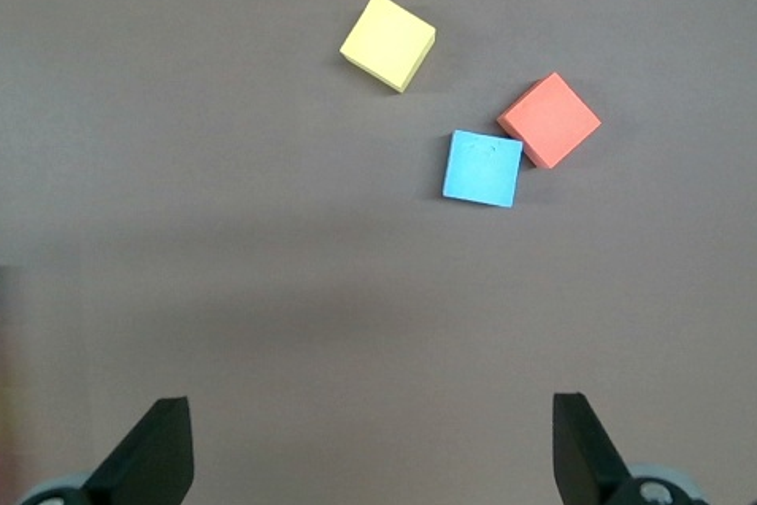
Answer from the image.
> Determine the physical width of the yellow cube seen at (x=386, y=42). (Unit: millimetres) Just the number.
66
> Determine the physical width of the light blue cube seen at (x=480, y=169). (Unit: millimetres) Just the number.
64
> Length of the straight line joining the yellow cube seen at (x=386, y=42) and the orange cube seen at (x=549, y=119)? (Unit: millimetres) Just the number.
157
